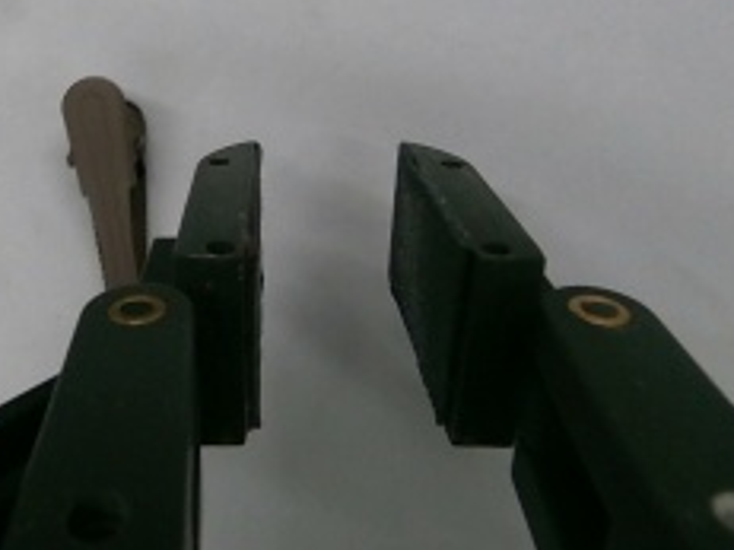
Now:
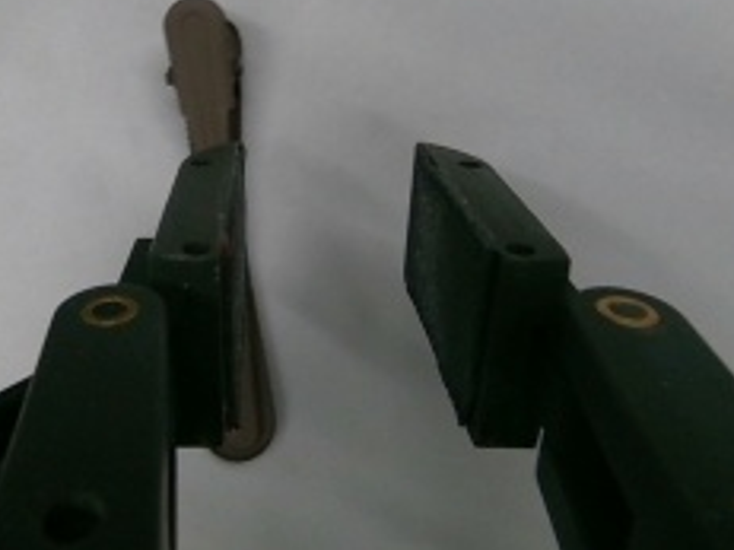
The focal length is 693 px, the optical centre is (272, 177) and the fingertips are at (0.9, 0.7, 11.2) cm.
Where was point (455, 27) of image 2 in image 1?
[356, 96]
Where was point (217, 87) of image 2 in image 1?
[118, 165]
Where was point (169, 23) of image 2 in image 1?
[68, 104]
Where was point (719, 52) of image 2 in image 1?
[607, 108]
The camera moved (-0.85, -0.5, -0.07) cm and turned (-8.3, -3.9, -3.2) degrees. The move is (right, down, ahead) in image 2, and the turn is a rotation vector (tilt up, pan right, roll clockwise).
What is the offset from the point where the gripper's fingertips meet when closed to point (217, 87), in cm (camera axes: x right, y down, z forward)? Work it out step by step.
Match in image 1: (118, 165)
Lens distortion: small
Without the rotation = (118, 165) rotated by (8.3, 3.9, 3.2) degrees = (169, 57)
Shift in x = 169 - 217 = -48 px
Pixels from centre = 169 - 272 = -103 px
Depth = (focal length * move right - pixels from centre * move ahead) / shift = (693 * (-0.85) - (-103) * (-0.07)) / (-48) = (-589.05 - 7.21) / (-48) = -596.26 / (-48) = 12.4 cm
Right of the camera = (x - centre x) * depth / focal length = (217 - 272) * 12.4 / 693 = -1.0 cm
Down from the camera = (y - centre y) * depth / focal length = (87 - 177) * 12.4 / 693 = -1.6 cm
From the fingertips = (right, down, depth) - fingertips = (-1.0, -1.6, 12.4) - (0.9, 0.7, 11.2) = (-1.9, -2.3, 1.2) cm
Would the fingertips close on that exact spot? no
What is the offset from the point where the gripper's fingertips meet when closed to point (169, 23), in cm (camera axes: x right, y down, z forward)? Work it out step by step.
Match in image 1: (68, 104)
Lens distortion: small
Without the rotation = (68, 104) rotated by (8.3, 3.9, 3.2) degrees = (121, -8)
Shift in x = 121 - 169 = -48 px
Pixels from centre = 121 - 272 = -151 px
Depth = (focal length * move right - pixels from centre * move ahead) / shift = (693 * (-0.85) - (-151) * (-0.07)) / (-48) = (-589.05 - 10.57) / (-48) = -599.62 / (-48) = 12.5 cm
Right of the camera = (x - centre x) * depth / focal length = (169 - 272) * 12.5 / 693 = -1.9 cm
Down from the camera = (y - centre y) * depth / focal length = (23 - 177) * 12.5 / 693 = -2.8 cm
From the fingertips = (right, down, depth) - fingertips = (-1.9, -2.8, 12.5) - (0.9, 0.7, 11.2) = (-2.8, -3.5, 1.3) cm
Would the fingertips close on that exact spot? no
